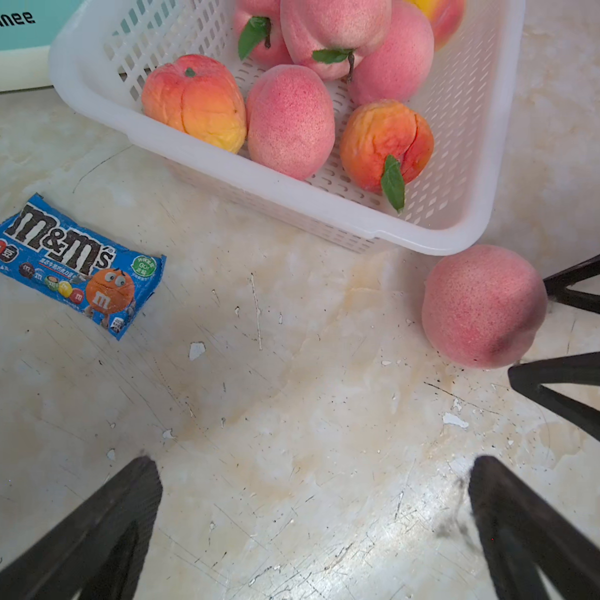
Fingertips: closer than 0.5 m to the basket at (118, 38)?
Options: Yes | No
Yes
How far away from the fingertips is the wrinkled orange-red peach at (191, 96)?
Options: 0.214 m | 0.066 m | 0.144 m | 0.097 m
0.214 m
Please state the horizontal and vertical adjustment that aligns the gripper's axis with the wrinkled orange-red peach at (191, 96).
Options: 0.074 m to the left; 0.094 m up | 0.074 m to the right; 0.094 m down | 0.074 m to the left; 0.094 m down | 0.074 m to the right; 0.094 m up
0.074 m to the left; 0.094 m up
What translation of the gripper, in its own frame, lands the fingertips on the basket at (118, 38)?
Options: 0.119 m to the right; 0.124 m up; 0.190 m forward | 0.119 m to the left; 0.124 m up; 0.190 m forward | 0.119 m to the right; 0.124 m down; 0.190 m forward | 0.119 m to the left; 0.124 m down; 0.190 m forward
0.119 m to the left; 0.124 m up; 0.190 m forward
